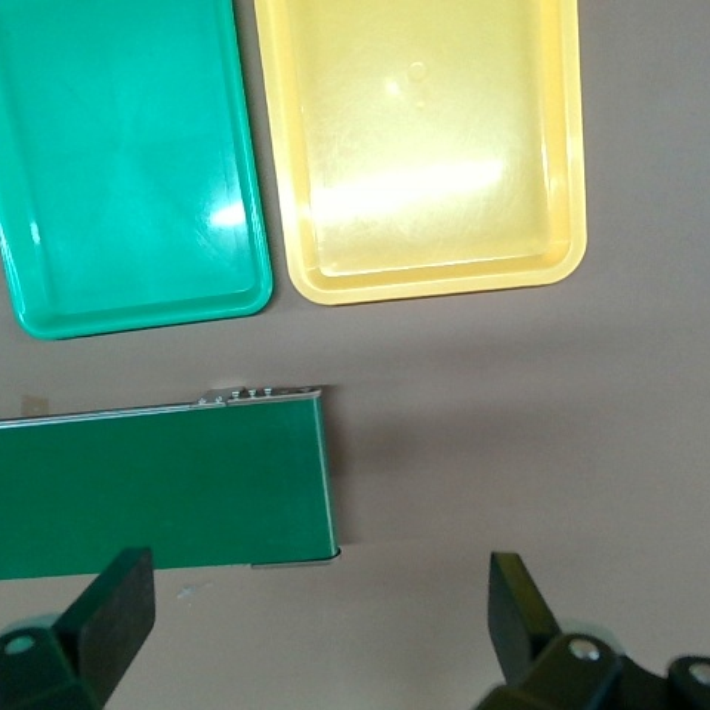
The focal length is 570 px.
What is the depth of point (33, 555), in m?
0.53
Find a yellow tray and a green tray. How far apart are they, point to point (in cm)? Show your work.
Yellow tray: at (425, 117), depth ≈ 51.2 cm
Green tray: at (105, 104), depth ≈ 52.7 cm
Offset across the image ≈ 29.6 cm
Depth offset = 52.7 - 51.2 = 1.5 cm
Total distance = sqrt(offset across the image^2 + depth offset^2) = sqrt(29.6^2 + 1.5^2) = 29.6 cm
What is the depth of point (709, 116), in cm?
49.7
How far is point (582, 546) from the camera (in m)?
0.58
